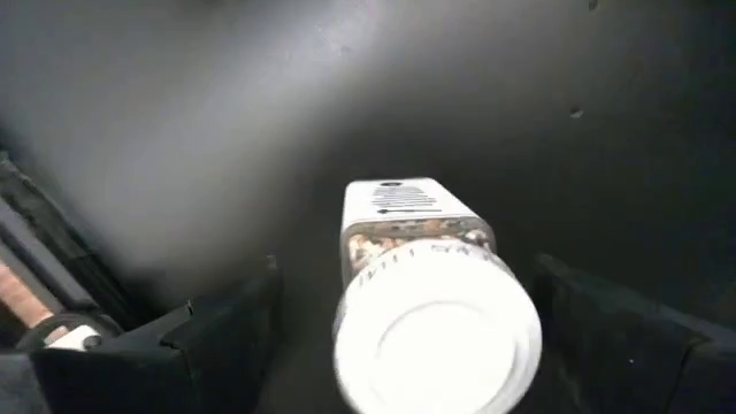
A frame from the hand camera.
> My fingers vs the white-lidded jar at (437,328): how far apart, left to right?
right: 0.004 metres
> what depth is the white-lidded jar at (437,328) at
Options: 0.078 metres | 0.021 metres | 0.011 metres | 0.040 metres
0.078 metres
